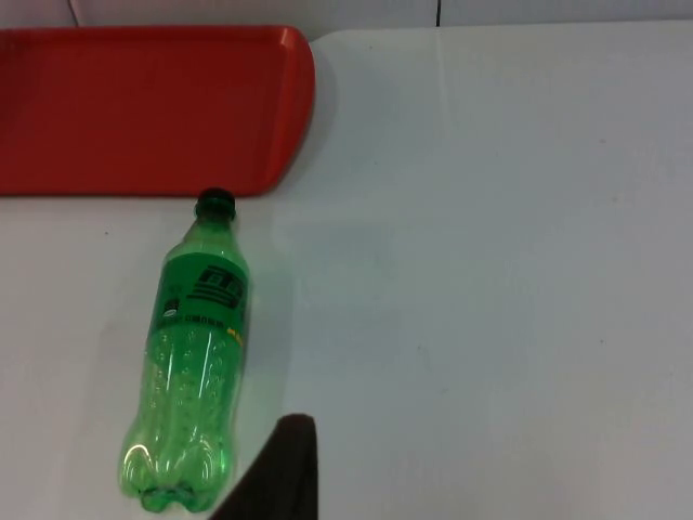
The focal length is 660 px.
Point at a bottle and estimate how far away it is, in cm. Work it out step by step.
Pixel: (177, 457)
Edge pixels: (147, 341), (242, 363)
Size in the image = sqrt((242 - 147)**2 + (363 - 341)**2) = 98 px
Physical size ~ 6.1 cm
Distance from the camera = focal length * physical size / size in the image = 660 * 6.1 / 98 = 41.1 cm
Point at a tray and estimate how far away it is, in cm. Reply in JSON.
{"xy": [114, 111], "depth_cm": 64.8}
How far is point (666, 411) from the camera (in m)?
0.431
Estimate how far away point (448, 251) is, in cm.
52.6
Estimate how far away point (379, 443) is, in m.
0.423
